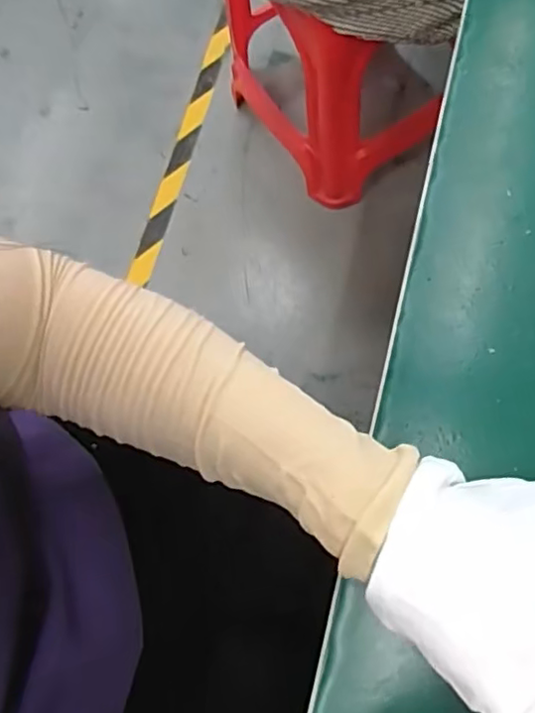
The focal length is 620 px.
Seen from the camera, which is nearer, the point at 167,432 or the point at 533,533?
the point at 533,533

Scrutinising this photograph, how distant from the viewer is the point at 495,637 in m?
0.218

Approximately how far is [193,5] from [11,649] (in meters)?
1.265

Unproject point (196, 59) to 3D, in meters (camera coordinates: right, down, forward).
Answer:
(-0.139, -0.626, 1.274)

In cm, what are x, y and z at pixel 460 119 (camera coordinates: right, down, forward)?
(10.9, -13.5, 32.3)

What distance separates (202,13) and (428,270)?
1.184m

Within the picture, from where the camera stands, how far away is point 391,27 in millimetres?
672

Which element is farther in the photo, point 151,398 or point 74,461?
point 74,461

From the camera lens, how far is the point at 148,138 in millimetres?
1300

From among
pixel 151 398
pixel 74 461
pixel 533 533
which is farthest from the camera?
pixel 74 461

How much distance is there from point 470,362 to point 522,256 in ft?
0.210

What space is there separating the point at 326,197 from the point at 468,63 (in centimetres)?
80.3

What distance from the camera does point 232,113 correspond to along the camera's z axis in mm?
1197

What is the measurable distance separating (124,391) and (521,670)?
0.197 m

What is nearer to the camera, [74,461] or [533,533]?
[533,533]

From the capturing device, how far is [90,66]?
132.1 centimetres

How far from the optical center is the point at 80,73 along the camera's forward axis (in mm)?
1321

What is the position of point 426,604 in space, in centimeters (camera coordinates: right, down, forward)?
(6.0, 8.9, 22.7)

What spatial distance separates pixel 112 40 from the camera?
130.4 cm

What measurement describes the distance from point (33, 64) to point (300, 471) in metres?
1.347

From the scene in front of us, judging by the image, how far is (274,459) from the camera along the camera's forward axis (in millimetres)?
257

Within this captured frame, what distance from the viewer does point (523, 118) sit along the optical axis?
0.320 meters

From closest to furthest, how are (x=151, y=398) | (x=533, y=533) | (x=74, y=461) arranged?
(x=533, y=533)
(x=151, y=398)
(x=74, y=461)
